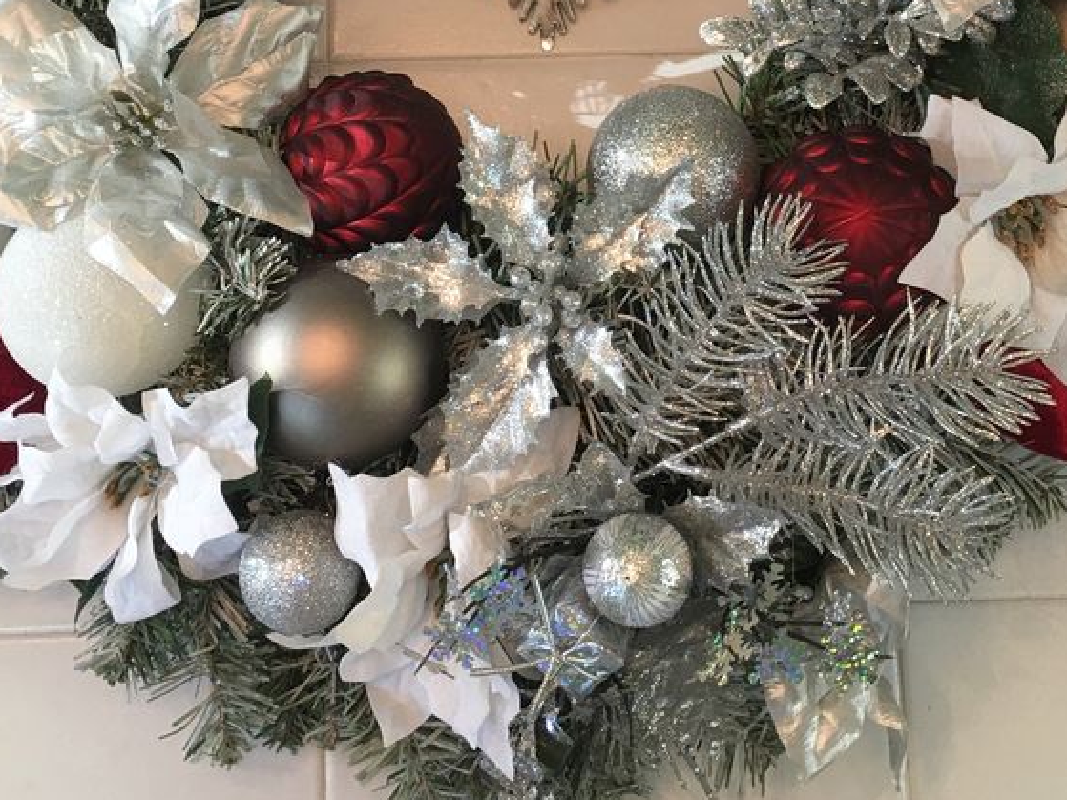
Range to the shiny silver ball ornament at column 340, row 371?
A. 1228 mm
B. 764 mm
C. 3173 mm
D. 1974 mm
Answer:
B
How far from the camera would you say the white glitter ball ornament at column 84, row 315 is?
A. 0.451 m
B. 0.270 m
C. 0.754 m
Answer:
C
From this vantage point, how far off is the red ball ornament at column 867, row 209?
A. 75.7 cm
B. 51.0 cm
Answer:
A
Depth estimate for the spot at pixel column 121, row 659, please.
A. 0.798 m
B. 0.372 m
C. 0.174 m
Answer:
A
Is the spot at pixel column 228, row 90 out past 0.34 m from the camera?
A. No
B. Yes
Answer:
B
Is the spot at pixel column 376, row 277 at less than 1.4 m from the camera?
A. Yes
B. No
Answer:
A
